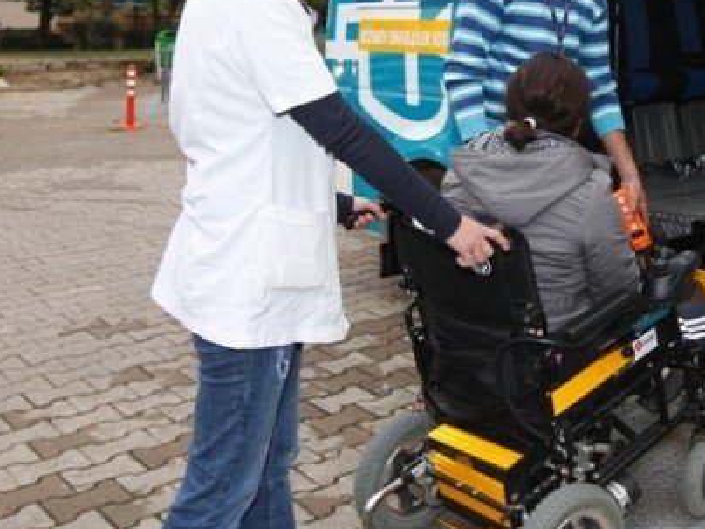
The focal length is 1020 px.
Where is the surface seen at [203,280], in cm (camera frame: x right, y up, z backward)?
(-32, -3, -243)

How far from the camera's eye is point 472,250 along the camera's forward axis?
2.44m

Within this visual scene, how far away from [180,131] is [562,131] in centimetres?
104

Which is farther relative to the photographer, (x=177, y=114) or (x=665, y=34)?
(x=665, y=34)

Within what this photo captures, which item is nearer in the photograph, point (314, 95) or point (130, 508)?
point (314, 95)

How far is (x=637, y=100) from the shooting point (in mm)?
5220

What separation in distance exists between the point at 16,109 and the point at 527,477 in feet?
59.7

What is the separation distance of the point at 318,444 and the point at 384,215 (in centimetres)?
143

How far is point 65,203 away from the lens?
33.4 ft

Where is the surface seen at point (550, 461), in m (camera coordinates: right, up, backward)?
(0.56, -0.55, -2.87)

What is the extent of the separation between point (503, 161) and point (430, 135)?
2.35 metres

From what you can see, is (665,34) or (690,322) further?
(665,34)

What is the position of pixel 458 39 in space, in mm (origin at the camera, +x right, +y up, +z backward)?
(392, 842, -3753)

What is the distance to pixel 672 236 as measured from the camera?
4.34 m

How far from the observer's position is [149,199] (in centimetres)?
1035

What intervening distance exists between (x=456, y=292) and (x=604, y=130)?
1221 mm

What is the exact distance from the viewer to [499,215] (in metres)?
2.80

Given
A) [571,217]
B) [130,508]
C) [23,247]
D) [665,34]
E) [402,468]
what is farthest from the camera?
[23,247]

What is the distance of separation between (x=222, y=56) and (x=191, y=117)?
17 centimetres

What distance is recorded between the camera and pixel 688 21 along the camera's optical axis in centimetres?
608

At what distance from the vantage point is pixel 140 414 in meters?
4.75

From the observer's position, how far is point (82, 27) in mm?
37414

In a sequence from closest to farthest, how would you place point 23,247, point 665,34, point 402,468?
point 402,468 → point 665,34 → point 23,247
